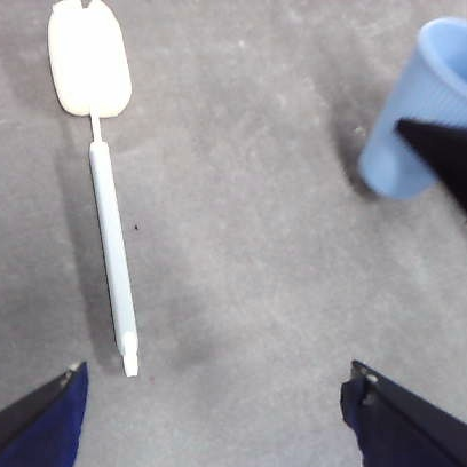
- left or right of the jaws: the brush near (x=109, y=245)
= left
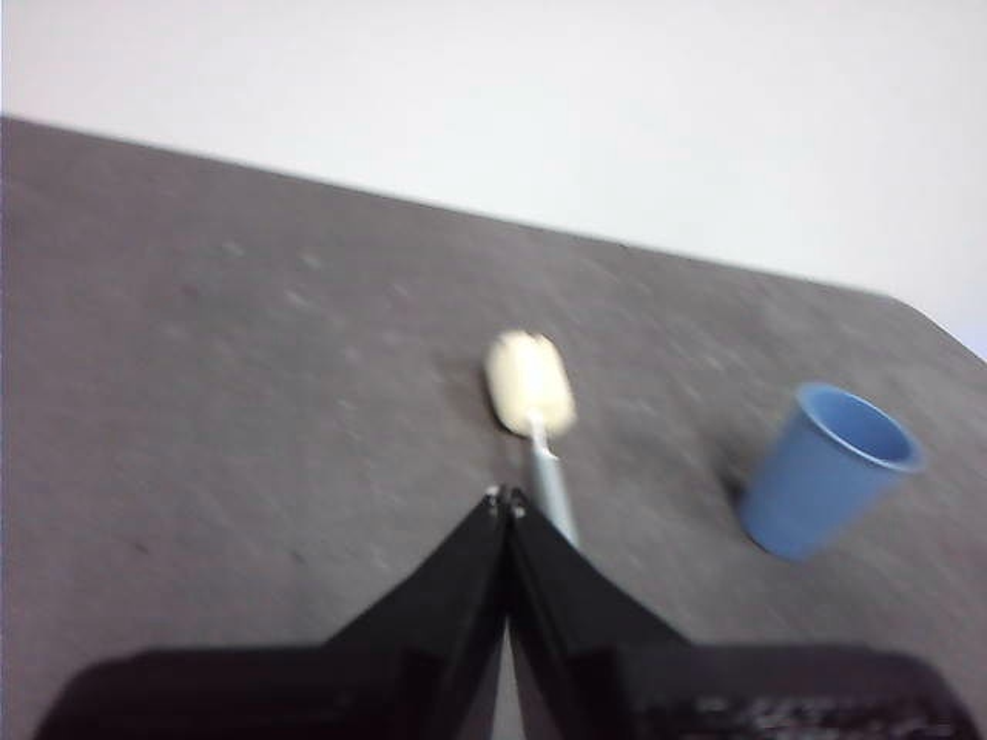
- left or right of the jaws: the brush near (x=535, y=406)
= right
